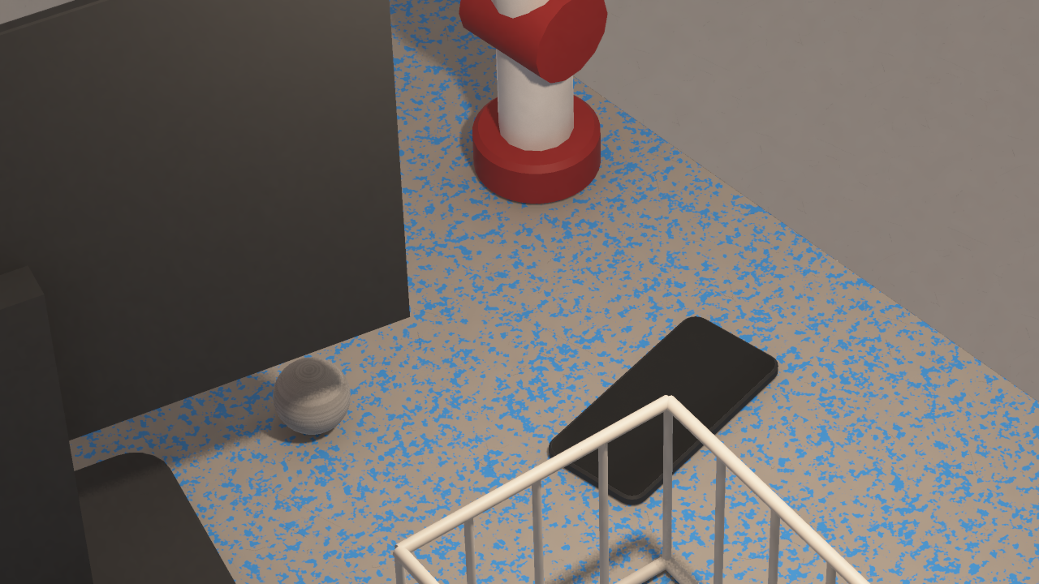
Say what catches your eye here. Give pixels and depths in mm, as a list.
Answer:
- ball (312, 396): 2169 mm

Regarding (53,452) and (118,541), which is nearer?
(53,452)

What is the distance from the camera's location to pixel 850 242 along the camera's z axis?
336.0 cm

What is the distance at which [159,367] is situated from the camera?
6.620ft

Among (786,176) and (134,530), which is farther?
(786,176)

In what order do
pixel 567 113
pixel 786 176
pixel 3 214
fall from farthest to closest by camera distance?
pixel 786 176 > pixel 567 113 > pixel 3 214

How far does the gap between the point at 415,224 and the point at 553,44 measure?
0.555 ft

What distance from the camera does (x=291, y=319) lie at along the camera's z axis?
2042 millimetres

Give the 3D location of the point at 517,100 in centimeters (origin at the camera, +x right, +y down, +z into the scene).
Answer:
(-0.1, -12.6, 230.3)

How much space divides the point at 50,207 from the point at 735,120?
1.66 metres

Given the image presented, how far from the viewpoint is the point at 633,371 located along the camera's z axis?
7.297ft

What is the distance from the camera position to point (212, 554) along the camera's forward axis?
2.12 m

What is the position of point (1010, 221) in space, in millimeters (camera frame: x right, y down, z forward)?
(471, -67, 3374)

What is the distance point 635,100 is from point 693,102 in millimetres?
58

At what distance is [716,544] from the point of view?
2042 millimetres

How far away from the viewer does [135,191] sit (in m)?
1.92

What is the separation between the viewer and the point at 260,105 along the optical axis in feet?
6.30

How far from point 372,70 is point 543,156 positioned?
0.40 m
